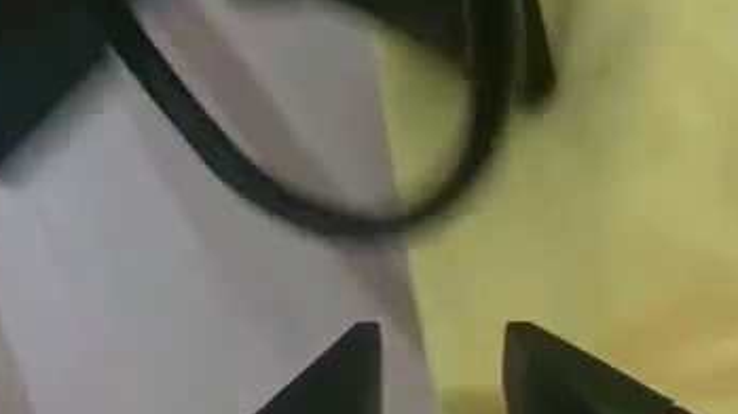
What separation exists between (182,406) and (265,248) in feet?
0.16

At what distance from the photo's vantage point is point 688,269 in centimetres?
14.7

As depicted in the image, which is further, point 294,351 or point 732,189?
point 294,351

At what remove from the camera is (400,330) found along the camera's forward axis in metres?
0.17

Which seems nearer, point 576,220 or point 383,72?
point 576,220

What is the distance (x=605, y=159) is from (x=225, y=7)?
141 millimetres

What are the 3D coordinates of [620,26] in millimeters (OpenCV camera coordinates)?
(63, -45, 172)

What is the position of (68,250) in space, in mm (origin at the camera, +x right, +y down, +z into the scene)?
(-101, 15, 231)

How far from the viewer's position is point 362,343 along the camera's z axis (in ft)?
0.30

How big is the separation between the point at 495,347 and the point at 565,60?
2.95 inches

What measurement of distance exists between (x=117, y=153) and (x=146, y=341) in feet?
0.23

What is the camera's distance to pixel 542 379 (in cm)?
8.5

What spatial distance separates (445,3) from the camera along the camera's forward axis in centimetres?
15.2

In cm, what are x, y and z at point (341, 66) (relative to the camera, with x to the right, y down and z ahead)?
(-0.8, -4.2, 20.7)

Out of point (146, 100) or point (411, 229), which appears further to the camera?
point (146, 100)

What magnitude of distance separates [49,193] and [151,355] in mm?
81

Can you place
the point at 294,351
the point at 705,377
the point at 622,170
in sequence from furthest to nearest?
the point at 294,351 > the point at 622,170 > the point at 705,377

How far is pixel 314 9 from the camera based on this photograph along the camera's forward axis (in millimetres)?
219

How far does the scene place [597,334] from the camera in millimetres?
151

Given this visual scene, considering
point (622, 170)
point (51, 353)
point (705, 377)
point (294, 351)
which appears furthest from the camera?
point (51, 353)

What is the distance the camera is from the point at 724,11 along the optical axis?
16.2cm

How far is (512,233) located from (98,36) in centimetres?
10.2

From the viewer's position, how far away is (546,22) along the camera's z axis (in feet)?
0.59
